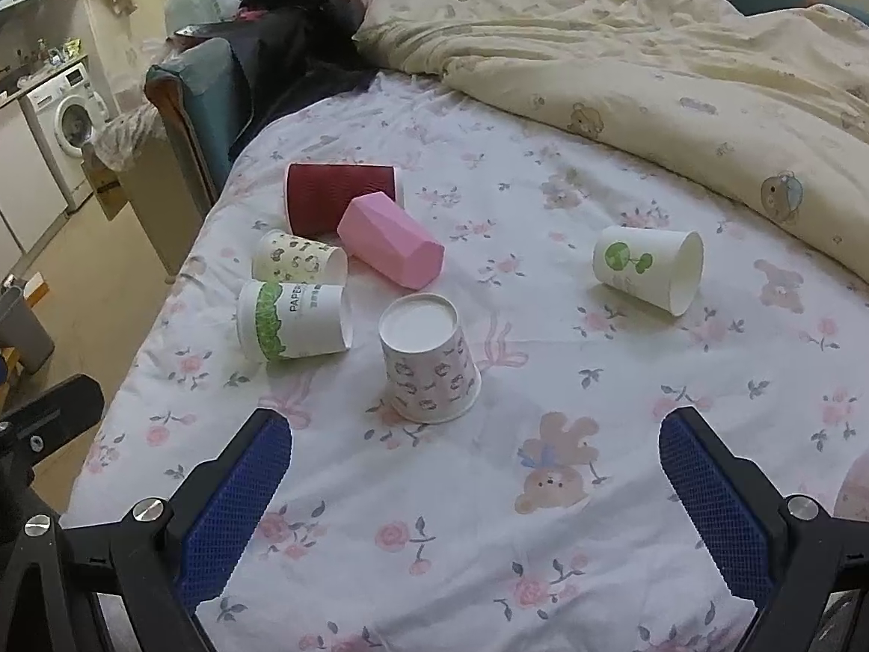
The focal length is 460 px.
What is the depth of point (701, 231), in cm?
41.8
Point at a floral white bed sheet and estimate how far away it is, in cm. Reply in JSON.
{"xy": [395, 580], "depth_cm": 21.6}
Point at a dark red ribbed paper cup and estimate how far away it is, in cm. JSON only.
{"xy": [320, 191], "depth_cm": 45.3}
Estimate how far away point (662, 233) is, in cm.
34.7
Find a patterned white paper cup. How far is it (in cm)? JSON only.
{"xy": [432, 374], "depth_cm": 28.7}
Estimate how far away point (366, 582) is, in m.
0.215
